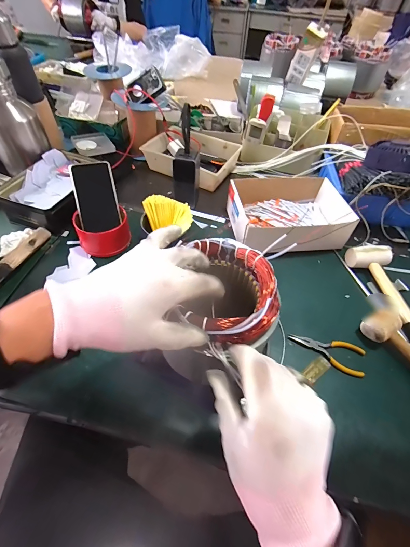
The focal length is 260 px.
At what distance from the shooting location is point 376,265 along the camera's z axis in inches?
21.09

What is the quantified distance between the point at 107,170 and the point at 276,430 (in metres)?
0.537

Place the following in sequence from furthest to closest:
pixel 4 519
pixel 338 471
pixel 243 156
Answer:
pixel 243 156
pixel 4 519
pixel 338 471

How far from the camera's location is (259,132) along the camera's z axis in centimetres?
70.9

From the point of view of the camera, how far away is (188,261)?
29.3 cm

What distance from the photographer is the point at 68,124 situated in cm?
79.7

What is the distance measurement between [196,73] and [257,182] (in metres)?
0.938

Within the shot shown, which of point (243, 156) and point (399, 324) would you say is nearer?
point (399, 324)

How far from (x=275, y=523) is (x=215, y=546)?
0.967 feet

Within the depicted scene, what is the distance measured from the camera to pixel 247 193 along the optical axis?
0.636m

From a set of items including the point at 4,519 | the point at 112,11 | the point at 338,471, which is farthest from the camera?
the point at 112,11

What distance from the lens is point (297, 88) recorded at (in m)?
0.833

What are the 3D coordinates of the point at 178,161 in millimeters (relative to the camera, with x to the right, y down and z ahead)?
(-57, -244, 568)

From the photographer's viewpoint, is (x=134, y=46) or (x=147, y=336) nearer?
(x=147, y=336)

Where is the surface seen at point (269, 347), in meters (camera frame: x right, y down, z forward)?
(0.107, 0.123, 0.432)

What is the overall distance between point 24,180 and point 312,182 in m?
0.684

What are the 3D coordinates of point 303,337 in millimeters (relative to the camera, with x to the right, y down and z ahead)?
(170, 111, 448)

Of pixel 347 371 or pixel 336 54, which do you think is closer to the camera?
pixel 347 371

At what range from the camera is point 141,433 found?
1.207 ft

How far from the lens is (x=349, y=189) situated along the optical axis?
0.589 m

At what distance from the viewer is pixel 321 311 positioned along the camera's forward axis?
493mm

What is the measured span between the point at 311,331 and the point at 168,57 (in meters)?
1.335

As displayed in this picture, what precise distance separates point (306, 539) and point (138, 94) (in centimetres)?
87.9
